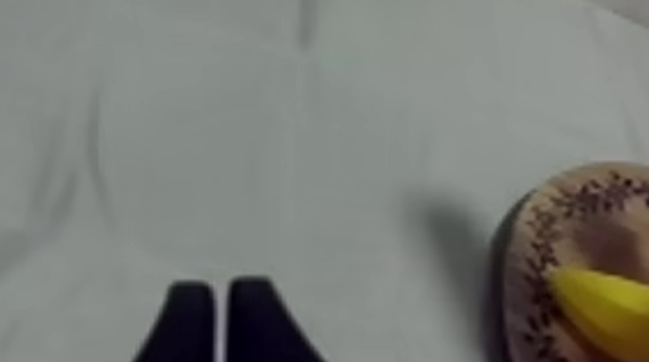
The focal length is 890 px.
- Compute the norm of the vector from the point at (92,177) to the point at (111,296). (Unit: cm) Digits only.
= 6.2
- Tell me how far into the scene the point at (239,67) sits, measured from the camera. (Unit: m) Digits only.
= 0.462
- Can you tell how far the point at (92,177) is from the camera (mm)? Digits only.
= 372
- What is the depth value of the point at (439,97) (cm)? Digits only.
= 51.4
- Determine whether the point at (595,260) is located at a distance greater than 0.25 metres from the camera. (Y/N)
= Y.
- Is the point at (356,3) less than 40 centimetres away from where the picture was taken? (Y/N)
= N.
